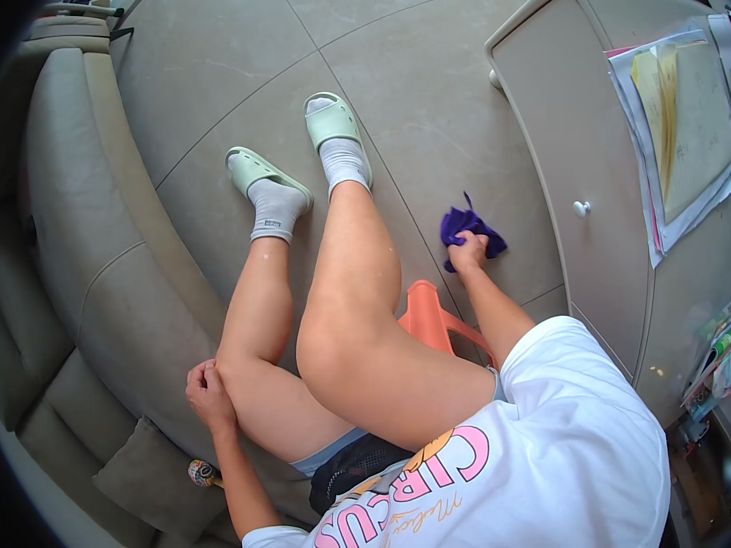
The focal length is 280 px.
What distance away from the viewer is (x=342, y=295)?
27.0cm

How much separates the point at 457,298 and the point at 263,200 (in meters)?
0.506

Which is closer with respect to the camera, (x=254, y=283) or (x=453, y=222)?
(x=254, y=283)

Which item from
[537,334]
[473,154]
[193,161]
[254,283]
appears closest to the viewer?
[537,334]

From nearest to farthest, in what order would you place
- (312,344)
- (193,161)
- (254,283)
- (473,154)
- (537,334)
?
(312,344) < (537,334) < (254,283) < (473,154) < (193,161)

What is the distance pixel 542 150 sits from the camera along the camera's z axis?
1.273 feet

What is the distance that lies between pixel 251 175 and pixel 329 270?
37.0 cm

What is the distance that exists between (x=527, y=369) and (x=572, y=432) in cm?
13.2

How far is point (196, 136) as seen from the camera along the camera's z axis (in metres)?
0.571

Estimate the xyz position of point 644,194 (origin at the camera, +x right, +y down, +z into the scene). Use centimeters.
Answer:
(26.6, -7.5, 16.0)

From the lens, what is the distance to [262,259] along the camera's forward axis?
493 mm

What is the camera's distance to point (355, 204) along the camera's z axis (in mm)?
375

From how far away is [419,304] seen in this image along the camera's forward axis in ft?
2.065

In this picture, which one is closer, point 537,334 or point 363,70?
point 537,334

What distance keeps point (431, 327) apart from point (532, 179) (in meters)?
0.412

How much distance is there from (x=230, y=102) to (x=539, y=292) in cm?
92.5

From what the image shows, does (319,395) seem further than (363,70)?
No

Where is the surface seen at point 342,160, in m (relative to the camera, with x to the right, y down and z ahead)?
(-0.045, -0.203, 0.480)

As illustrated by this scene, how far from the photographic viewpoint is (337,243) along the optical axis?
0.317 m

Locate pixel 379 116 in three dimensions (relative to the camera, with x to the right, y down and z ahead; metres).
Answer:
(0.024, -0.330, 0.524)

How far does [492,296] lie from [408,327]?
8.99 inches

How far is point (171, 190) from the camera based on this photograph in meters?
0.641

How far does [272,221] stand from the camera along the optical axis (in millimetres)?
521
